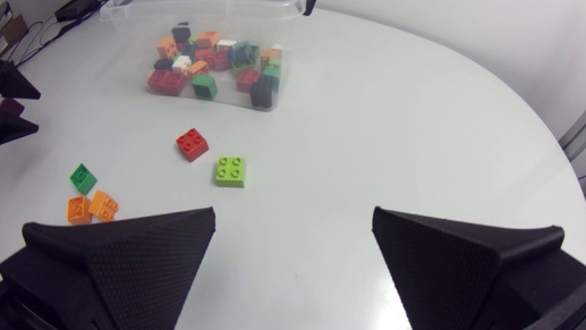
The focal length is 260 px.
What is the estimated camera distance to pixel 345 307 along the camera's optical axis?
9.30 inches

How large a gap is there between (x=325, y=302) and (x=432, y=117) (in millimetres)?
337

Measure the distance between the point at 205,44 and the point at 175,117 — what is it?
0.440 ft

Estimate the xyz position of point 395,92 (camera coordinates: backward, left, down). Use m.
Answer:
(-0.415, -0.179, -0.126)

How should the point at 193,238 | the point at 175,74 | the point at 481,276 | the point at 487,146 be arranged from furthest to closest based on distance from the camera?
the point at 487,146
the point at 175,74
the point at 193,238
the point at 481,276

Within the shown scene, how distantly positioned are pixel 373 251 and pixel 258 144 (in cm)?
19.7

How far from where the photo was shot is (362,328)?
8.80 inches

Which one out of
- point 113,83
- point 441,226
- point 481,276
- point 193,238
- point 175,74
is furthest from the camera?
point 113,83

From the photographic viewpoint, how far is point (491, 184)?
0.322 metres

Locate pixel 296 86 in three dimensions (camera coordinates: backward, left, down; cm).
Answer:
(-40.5, -0.5, -12.6)

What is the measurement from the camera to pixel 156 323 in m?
0.058

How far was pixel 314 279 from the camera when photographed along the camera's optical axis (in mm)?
253

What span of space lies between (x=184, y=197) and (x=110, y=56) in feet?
1.468

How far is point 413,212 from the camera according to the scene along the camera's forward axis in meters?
0.297

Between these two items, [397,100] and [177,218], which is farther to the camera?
[397,100]

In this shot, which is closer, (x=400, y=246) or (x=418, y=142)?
(x=400, y=246)

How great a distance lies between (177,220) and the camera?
7.5 centimetres

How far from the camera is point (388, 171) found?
0.328 m

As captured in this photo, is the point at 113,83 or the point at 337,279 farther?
the point at 113,83

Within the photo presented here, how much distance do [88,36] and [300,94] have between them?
2.293ft

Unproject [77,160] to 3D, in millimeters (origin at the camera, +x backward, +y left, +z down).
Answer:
(-306, 345, 0)

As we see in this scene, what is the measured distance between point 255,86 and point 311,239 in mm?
206

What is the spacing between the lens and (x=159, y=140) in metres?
0.336
